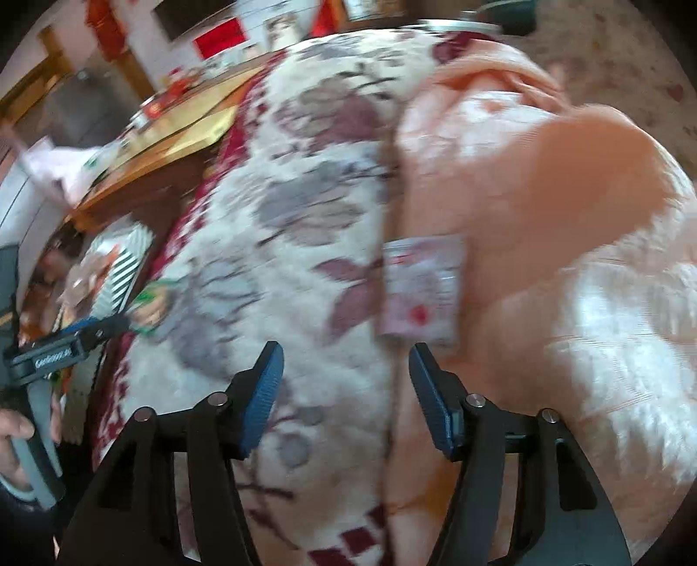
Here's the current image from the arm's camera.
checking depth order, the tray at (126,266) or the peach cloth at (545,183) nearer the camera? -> The peach cloth, by the look of it.
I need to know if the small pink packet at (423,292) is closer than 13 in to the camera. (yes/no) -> Yes.
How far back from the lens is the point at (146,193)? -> Roughly 67.8 cm from the viewpoint.
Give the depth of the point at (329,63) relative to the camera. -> About 33.0 cm.
